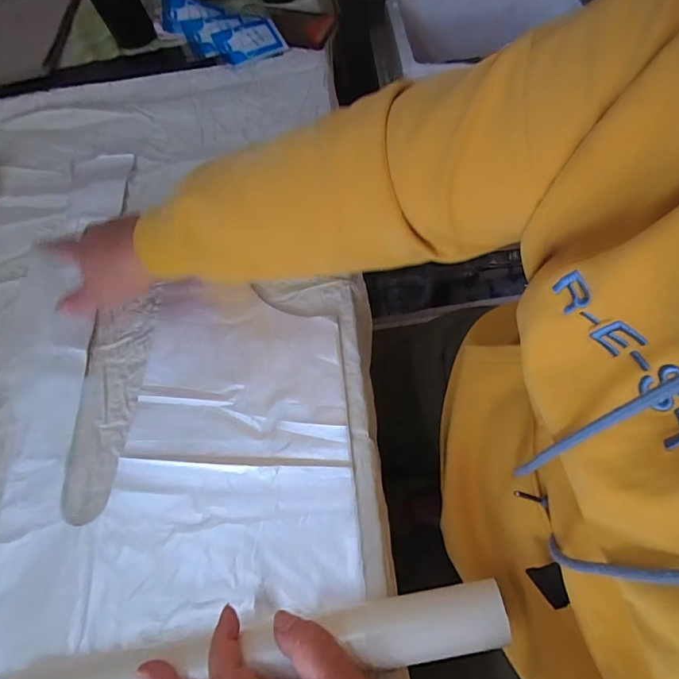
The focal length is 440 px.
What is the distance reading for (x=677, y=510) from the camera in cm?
18.5

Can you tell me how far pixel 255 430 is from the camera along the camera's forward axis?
16.34 inches

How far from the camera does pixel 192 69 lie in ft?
1.970

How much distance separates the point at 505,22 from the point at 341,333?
0.906 metres

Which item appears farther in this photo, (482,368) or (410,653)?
(482,368)

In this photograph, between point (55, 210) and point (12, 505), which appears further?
point (55, 210)

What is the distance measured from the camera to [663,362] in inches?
7.66

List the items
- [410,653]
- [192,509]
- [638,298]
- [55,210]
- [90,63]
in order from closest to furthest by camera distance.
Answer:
[638,298], [410,653], [192,509], [55,210], [90,63]

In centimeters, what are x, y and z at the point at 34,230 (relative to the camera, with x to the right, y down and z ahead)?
(-35.4, -13.3, 54.4)

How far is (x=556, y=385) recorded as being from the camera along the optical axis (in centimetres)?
24.1

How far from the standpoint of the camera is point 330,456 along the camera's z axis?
0.394 metres

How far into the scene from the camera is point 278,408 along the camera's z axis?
1.375ft

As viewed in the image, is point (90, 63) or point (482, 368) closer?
point (482, 368)

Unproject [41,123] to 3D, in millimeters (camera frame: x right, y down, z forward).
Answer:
(-393, -294, 601)

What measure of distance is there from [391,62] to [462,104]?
802 millimetres

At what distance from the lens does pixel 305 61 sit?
22.82 inches

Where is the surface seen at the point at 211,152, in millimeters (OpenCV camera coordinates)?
(-159, -242, 554)

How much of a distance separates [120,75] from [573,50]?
64.9cm

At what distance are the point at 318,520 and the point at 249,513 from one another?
5.8 centimetres

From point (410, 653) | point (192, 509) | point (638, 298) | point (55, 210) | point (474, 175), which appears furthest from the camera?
point (55, 210)

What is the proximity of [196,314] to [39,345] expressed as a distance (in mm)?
154

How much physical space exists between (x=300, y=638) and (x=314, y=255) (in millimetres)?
261

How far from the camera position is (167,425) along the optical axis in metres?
0.431
